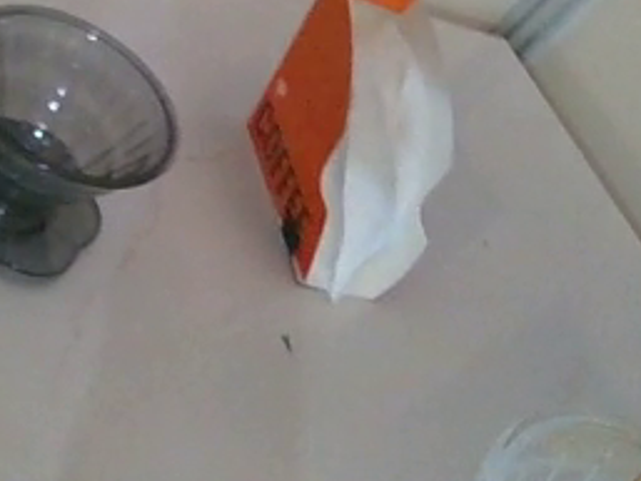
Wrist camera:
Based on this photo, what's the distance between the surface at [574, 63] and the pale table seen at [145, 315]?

~25.1 inches

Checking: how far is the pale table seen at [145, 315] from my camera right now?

The depth is 18.5 inches.

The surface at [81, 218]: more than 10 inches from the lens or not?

Yes

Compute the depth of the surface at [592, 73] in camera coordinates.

I'd say 38.1 inches.

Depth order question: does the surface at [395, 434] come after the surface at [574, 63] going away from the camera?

No

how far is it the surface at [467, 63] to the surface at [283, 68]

roughly 13.5 inches

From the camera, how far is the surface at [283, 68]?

Around 23.1 inches.

